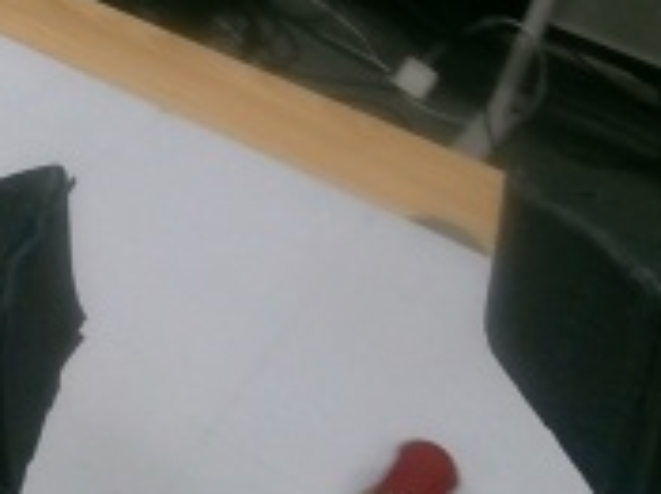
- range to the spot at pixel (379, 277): 36.7 centimetres
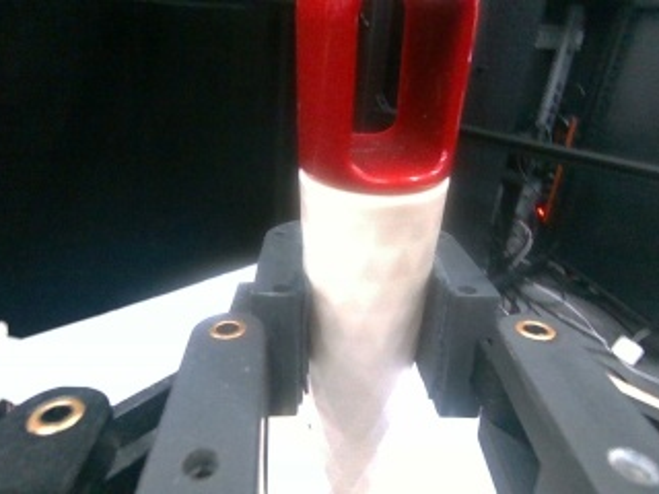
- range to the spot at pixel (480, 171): 143.6 centimetres
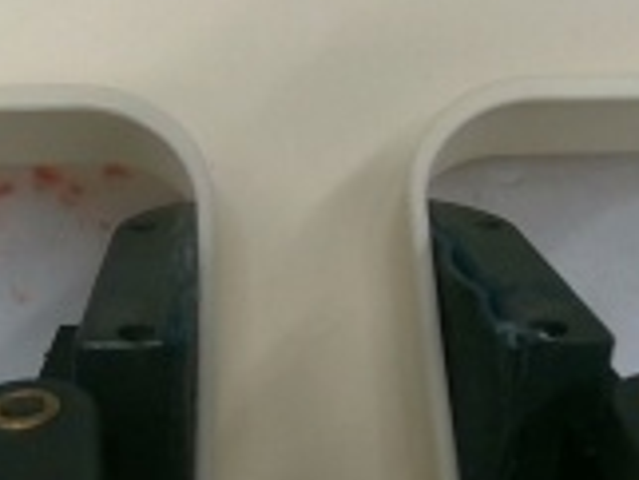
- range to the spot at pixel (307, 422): 9.9 centimetres
